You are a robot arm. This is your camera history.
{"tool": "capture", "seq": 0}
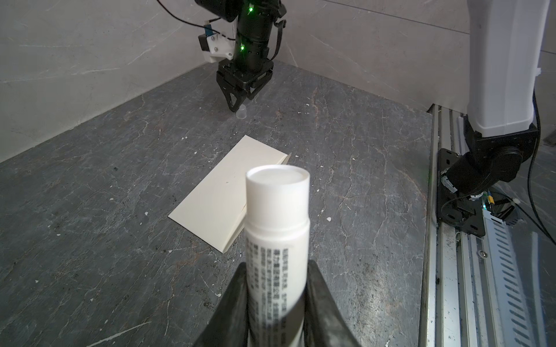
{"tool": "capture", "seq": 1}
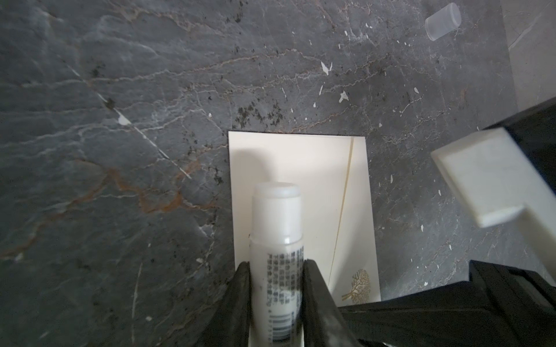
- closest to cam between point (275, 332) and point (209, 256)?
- Point (275, 332).
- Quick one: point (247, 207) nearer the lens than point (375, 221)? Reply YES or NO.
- YES.
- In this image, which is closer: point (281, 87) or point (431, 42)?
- Point (281, 87).
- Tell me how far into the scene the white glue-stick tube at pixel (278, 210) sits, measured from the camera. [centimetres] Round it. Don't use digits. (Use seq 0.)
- Six centimetres.
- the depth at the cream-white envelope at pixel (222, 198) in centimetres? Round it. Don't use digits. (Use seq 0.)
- Thirty-four centimetres.
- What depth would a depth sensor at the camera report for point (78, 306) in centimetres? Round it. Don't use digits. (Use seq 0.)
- Twenty-three centimetres.
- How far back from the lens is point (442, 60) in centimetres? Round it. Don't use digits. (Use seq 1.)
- Twenty-four centimetres.
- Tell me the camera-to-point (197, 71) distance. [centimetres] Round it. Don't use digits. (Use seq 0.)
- Sixty-one centimetres.
